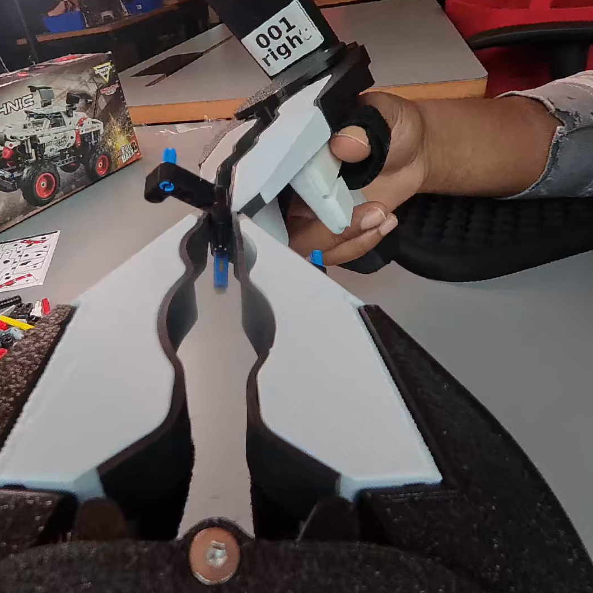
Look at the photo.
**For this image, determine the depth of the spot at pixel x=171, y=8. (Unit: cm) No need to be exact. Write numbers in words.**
Three hundred thirty-four centimetres

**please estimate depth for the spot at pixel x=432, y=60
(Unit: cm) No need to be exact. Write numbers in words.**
Seventy-five centimetres

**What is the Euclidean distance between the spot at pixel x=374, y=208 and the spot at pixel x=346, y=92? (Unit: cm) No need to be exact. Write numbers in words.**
Seven centimetres

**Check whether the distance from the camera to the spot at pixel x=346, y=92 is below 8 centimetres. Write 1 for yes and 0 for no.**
0

